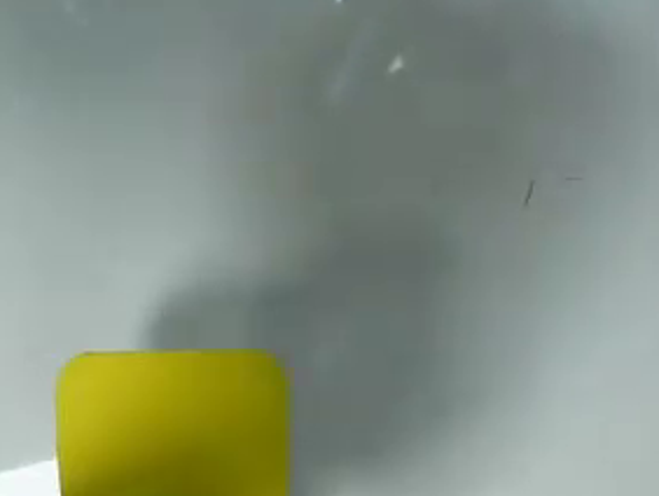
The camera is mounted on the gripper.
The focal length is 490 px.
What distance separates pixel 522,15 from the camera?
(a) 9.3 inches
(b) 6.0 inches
(a) 9.3 inches

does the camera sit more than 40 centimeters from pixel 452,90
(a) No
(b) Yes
(a) No

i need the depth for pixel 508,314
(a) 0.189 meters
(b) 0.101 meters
(a) 0.189 meters

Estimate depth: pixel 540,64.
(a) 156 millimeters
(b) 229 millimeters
(b) 229 millimeters

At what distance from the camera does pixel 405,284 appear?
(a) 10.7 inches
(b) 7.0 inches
(b) 7.0 inches

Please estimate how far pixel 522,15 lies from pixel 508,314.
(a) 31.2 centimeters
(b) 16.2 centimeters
(b) 16.2 centimeters

